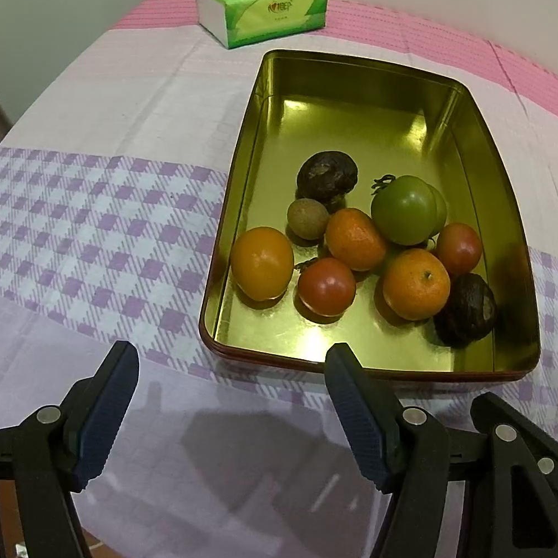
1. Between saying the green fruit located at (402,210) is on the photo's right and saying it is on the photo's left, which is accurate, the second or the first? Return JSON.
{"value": "the first"}
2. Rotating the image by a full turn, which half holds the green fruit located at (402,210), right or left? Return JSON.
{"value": "right"}
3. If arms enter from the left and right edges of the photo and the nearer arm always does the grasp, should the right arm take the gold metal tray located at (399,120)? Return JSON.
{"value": "yes"}
